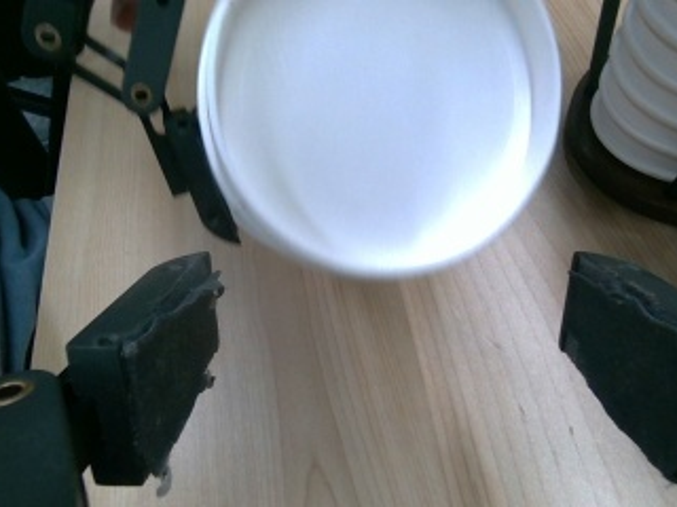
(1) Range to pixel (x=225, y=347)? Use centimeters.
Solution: Roughly 20.3cm
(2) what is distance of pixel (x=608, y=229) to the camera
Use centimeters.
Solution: Roughly 19.5cm
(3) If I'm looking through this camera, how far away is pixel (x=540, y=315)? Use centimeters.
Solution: Roughly 18.2cm
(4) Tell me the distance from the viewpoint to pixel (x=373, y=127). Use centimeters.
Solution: Roughly 12.7cm
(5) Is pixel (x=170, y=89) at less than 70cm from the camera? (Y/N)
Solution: Y
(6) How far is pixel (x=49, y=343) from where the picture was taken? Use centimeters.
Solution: Roughly 22.3cm
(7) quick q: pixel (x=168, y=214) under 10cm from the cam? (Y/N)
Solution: N
